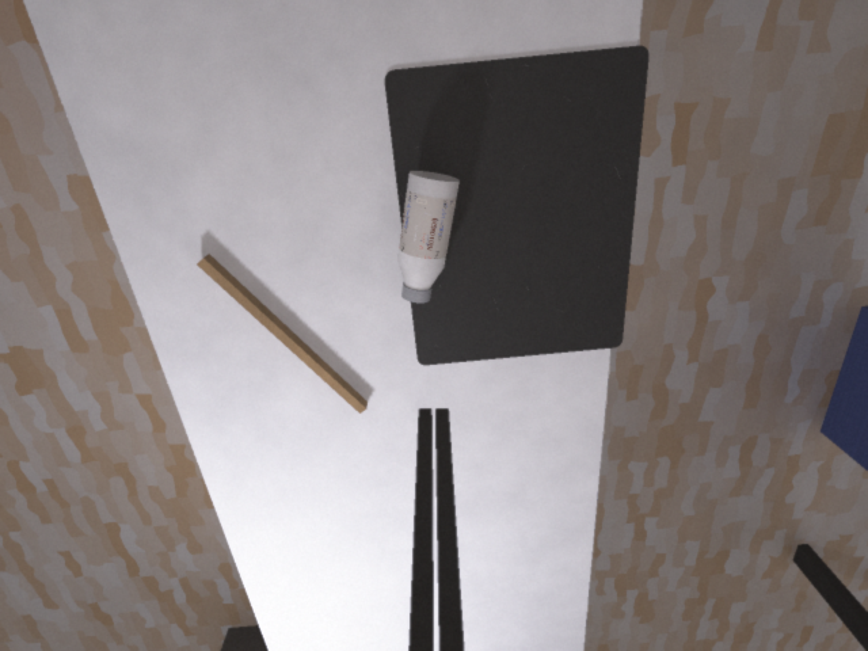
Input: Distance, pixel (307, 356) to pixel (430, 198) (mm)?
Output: 226 millimetres
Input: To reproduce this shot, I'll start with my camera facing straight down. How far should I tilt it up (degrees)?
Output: 26 deg
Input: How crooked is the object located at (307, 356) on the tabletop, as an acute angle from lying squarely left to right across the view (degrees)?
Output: 51 deg
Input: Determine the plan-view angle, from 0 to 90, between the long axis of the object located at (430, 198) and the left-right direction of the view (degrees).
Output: 81 deg
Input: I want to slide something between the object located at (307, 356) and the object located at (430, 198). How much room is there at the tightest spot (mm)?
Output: 129 millimetres
